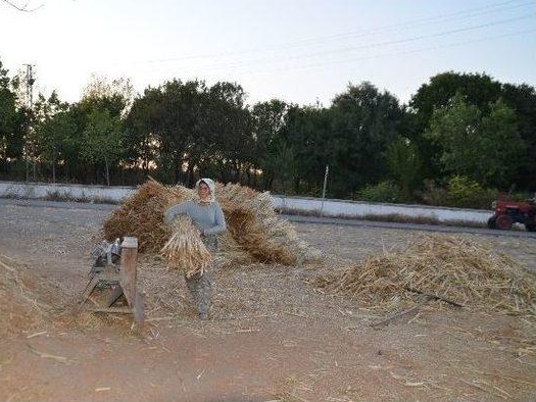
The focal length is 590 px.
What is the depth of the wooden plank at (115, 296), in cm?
636.3
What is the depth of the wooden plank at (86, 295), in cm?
609.4
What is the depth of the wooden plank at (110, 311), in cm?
600.8
